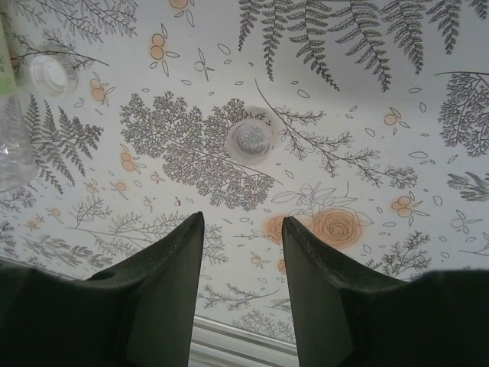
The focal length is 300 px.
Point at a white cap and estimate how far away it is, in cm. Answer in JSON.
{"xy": [53, 74], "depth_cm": 22.0}
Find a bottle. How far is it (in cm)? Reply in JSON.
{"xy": [17, 164], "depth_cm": 27.6}
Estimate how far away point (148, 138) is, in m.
0.24
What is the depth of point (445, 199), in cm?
21.0
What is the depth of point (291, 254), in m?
0.12
